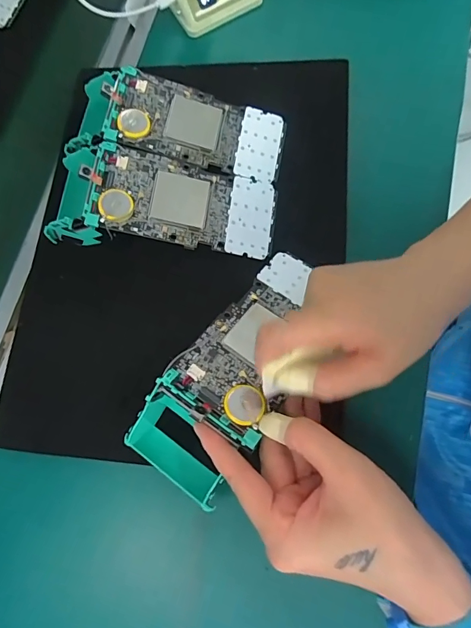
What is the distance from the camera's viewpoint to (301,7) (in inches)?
16.29

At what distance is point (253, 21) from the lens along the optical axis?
0.418 metres

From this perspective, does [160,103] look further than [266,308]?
Yes

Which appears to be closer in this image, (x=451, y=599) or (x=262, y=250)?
(x=451, y=599)

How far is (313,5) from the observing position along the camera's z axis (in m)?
0.412

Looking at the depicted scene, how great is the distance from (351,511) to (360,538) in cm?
1.2

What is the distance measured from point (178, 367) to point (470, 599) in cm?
18.6

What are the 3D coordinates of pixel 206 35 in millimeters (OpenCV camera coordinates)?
(-30, -276, 408)

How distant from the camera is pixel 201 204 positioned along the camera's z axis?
30.7cm

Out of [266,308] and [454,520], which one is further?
[454,520]

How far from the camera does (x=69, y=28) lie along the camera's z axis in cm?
48.7

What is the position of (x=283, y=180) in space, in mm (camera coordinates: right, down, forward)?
(37, -107, 332)

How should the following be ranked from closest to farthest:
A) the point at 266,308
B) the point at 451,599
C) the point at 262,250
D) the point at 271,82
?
the point at 451,599, the point at 266,308, the point at 262,250, the point at 271,82

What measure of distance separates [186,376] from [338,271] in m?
0.112

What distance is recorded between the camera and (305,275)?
30.1cm

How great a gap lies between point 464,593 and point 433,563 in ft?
0.070

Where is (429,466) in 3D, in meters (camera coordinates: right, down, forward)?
(0.163, 0.129, 0.352)

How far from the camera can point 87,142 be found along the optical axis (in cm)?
31.5

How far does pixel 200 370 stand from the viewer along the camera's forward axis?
251mm

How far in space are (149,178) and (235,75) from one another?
0.488 ft

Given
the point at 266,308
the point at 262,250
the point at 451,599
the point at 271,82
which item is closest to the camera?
the point at 451,599

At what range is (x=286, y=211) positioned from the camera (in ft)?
1.060

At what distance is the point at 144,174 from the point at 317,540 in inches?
10.19
